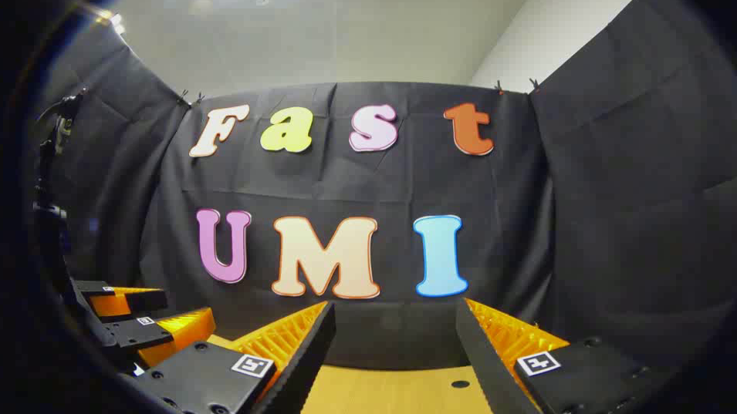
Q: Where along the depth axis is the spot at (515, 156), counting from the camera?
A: It's roughly 91.7 cm from the lens.
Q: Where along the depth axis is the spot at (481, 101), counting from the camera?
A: It's roughly 105.2 cm from the lens.
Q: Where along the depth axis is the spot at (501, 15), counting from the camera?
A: It's roughly 145.0 cm from the lens.
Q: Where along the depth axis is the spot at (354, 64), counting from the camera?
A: It's roughly 268.0 cm from the lens.
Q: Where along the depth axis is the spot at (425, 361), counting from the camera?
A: It's roughly 68.8 cm from the lens.
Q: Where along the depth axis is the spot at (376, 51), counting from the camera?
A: It's roughly 242.1 cm from the lens.
